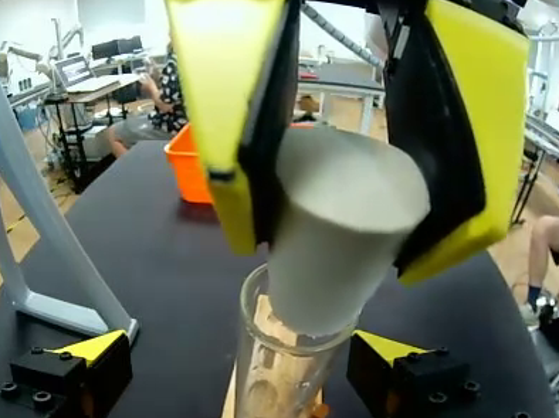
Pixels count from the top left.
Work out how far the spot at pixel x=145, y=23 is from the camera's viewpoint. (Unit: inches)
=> 169.7in.
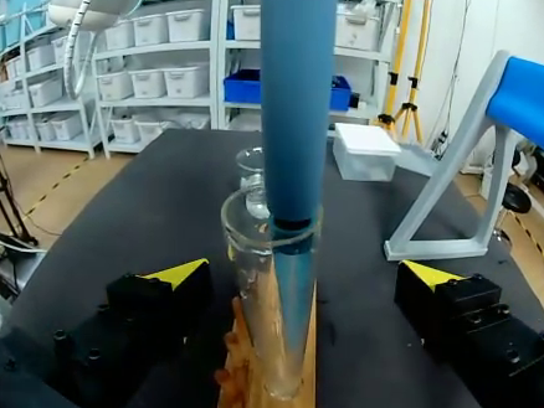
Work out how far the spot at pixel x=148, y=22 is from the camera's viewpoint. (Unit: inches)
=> 56.4in.
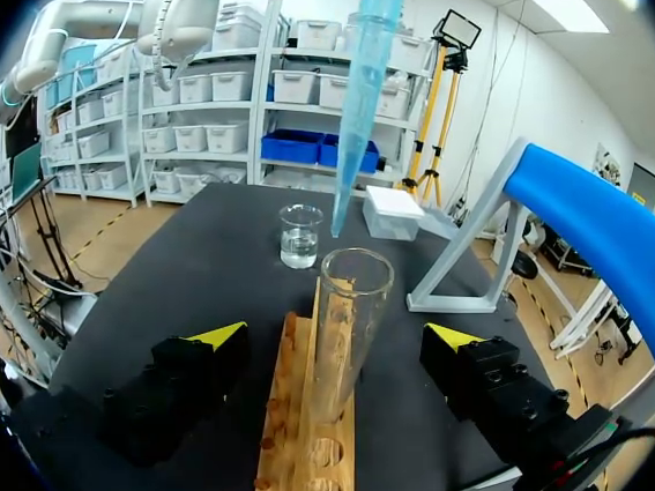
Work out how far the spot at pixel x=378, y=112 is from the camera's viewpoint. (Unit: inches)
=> 57.5in.
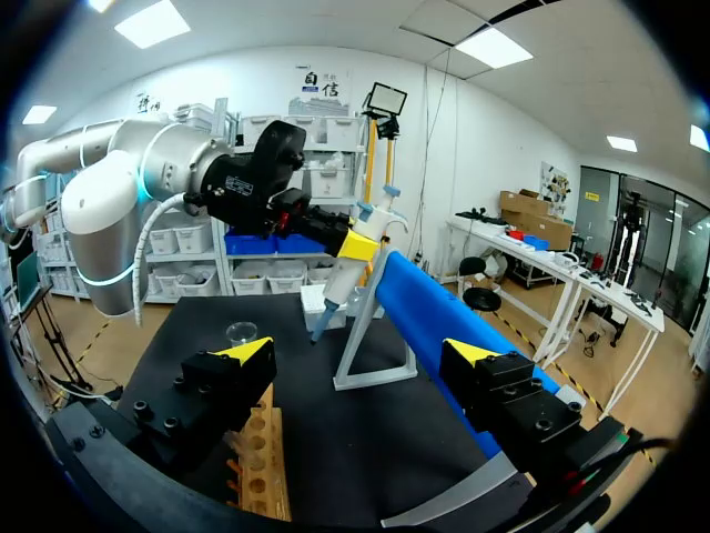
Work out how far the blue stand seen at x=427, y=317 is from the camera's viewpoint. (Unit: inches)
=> 8.2in.
